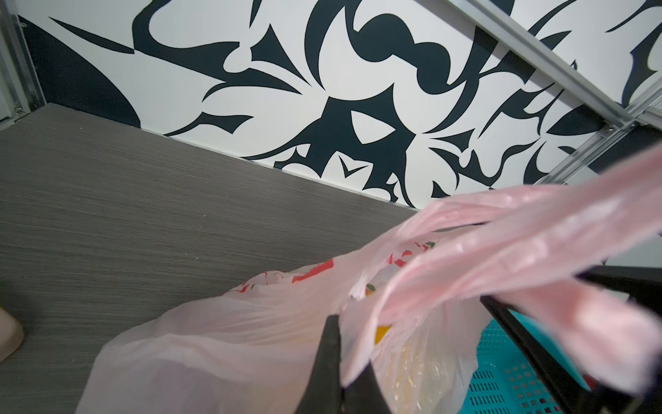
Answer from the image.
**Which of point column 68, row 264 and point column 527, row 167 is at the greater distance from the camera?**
point column 527, row 167

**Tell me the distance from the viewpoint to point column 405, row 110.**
52.1 centimeters

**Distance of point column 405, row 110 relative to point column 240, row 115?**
35.6 centimeters

